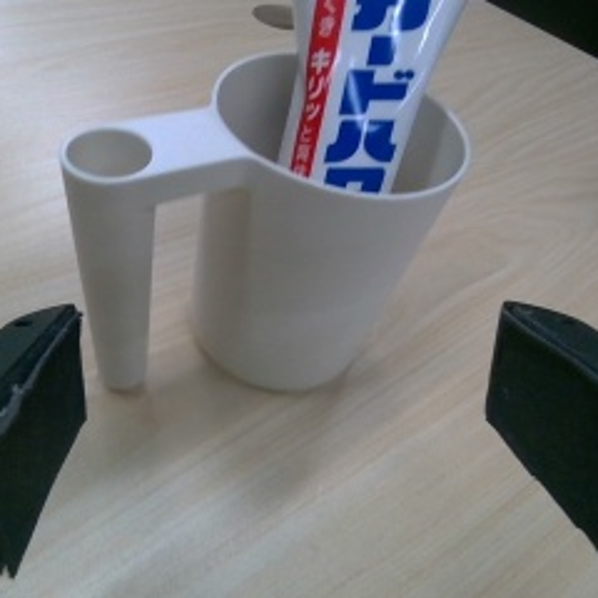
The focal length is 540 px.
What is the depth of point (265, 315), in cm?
17.0
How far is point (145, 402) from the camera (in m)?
0.196
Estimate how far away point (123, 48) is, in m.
0.366
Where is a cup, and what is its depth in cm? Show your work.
Pixel: (310, 242)
Edge pixels: (77, 258), (450, 193)
Size in pixels = √((450 − 77)² + (258 − 193)²) = 379 px
Actual size ≈ 9.9 cm
Depth = focal length × actual size / size in pixels = 540 × 9.9 / 379 = 14.1 cm
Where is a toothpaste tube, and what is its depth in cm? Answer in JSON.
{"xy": [372, 43], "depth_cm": 14.0}
